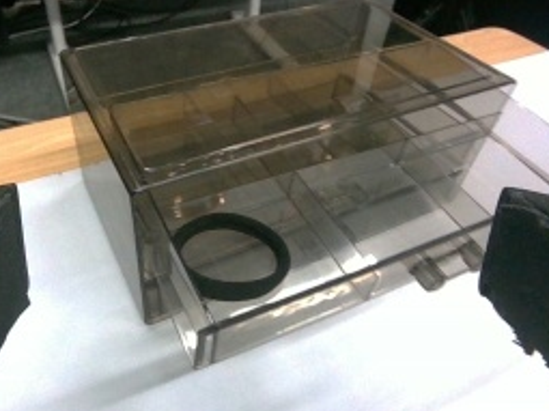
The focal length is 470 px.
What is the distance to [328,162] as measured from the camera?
0.818 feet

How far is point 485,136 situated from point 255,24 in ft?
0.528

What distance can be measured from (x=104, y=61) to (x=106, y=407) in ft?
0.625

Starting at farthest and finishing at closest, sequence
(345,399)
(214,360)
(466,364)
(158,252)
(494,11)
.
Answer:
1. (494,11)
2. (466,364)
3. (345,399)
4. (158,252)
5. (214,360)

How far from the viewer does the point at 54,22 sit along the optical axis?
145.9 cm

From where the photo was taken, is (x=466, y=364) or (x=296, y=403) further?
(x=466, y=364)

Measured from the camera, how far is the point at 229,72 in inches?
11.33

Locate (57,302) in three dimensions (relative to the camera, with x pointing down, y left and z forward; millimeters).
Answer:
(57, 127, 260)

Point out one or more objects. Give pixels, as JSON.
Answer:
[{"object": "bottom drawer", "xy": [354, 239]}, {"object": "black ring", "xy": [231, 257]}]

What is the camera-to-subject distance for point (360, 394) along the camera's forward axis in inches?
10.01

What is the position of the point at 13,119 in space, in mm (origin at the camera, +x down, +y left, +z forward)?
(-274, 828, 1380)

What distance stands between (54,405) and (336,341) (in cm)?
15.3

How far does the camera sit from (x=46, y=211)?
304 mm

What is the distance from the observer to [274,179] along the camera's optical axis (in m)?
0.233

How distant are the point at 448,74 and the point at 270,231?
158 millimetres

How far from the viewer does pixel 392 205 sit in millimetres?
312

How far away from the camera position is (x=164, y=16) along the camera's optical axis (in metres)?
1.916

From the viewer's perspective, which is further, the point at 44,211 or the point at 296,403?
the point at 44,211
